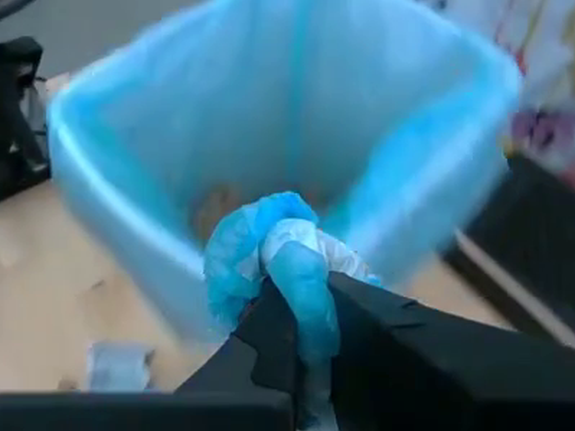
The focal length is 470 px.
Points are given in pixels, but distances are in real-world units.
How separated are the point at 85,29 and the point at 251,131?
193.7cm

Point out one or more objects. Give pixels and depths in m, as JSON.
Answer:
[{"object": "light-blue bag", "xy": [224, 110], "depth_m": 0.342}]

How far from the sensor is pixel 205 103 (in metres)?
0.32

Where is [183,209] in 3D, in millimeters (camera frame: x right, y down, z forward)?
(-83, -5, 365)

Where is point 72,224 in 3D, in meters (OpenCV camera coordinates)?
(-0.253, 0.010, 0.531)

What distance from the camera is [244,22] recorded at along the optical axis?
0.31 metres

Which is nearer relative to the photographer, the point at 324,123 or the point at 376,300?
the point at 376,300

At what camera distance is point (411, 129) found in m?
0.26

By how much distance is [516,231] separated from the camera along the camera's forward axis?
74.4 centimetres

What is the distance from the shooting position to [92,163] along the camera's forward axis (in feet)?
0.73

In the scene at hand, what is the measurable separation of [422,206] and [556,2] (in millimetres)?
1103

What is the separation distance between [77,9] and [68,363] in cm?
206.2

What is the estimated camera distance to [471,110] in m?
0.25

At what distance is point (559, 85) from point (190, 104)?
110.6 centimetres

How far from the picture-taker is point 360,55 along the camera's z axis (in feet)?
1.16

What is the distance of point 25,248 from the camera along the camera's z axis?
50.8 centimetres

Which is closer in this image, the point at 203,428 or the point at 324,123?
the point at 203,428

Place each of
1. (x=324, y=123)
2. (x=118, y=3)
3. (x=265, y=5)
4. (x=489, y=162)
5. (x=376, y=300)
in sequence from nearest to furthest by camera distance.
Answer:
(x=376, y=300) → (x=489, y=162) → (x=265, y=5) → (x=324, y=123) → (x=118, y=3)
